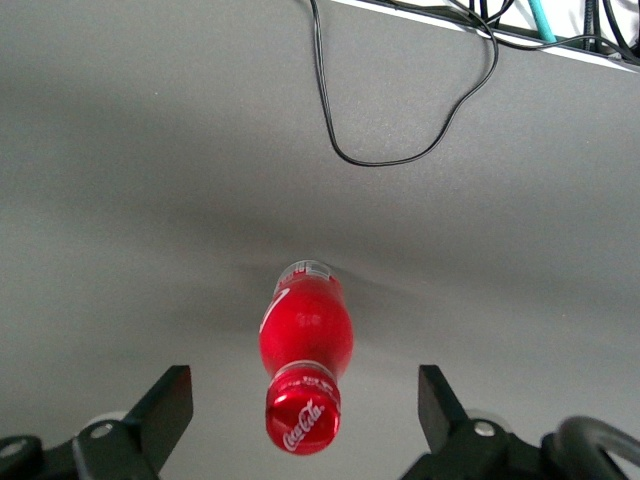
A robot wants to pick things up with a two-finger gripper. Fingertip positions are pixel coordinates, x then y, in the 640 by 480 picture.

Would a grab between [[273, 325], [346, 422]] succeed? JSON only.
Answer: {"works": true}

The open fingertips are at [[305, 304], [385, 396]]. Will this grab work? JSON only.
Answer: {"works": false, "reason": "slips"}

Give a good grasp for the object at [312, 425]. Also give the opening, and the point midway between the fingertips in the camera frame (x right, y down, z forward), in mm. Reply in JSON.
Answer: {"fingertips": [[242, 381], [360, 382]], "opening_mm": 49, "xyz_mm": [-9, 59, 161]}

